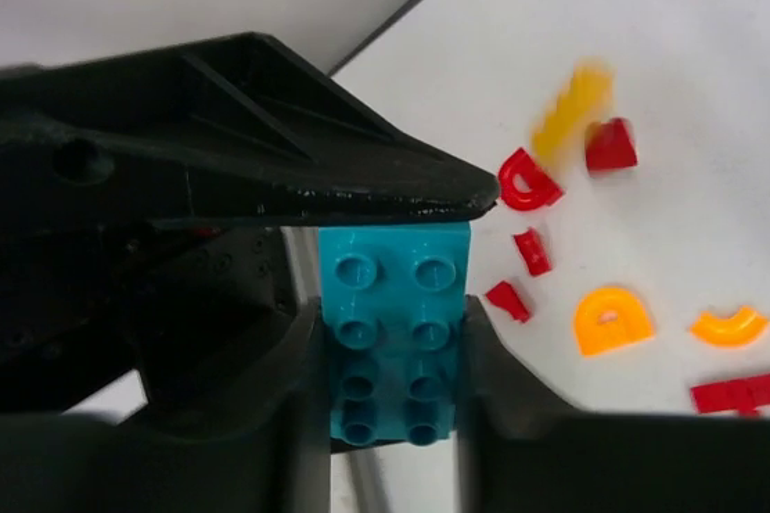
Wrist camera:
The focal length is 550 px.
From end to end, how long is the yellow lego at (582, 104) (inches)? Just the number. 3.6
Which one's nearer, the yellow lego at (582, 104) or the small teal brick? small teal brick
